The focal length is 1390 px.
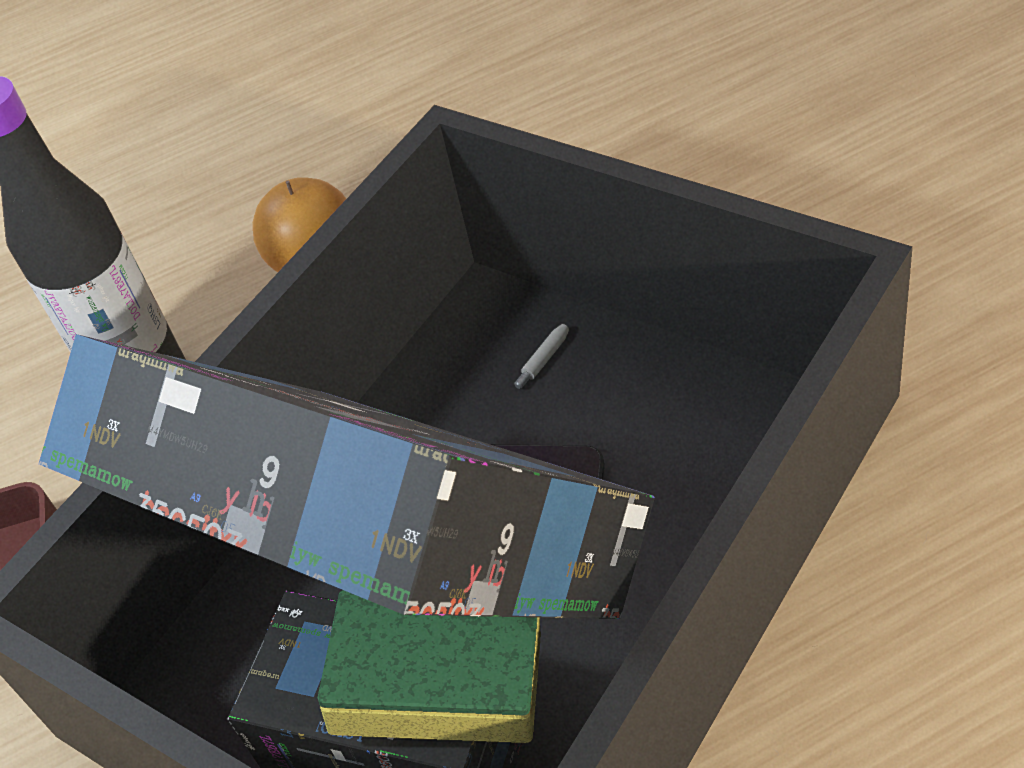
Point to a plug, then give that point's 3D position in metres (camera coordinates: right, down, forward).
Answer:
(542, 355), at (0.018, -0.017, 0.842)

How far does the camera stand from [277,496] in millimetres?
522

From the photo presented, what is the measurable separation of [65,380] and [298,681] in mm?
175

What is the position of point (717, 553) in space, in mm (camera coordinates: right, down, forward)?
(90, 74, 607)

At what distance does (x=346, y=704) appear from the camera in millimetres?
592

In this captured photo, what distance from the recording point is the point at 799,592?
0.725 m

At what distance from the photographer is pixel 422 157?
823mm

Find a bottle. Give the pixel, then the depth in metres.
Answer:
(71, 244), 0.773 metres

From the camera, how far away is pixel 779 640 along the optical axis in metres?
0.709

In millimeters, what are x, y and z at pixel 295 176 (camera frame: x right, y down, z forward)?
(-156, -150, 1004)

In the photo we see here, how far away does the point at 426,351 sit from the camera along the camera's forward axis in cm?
87.0

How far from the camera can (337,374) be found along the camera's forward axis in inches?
32.44

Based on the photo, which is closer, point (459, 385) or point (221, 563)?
point (221, 563)

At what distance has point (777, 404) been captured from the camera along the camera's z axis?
0.801 meters

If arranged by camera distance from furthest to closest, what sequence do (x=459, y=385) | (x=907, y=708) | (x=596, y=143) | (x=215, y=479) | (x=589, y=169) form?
(x=596, y=143), (x=459, y=385), (x=589, y=169), (x=907, y=708), (x=215, y=479)

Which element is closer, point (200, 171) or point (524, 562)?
point (524, 562)

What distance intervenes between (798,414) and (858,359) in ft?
0.201

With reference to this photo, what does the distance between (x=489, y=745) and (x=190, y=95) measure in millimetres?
643

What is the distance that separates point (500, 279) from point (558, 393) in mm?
107
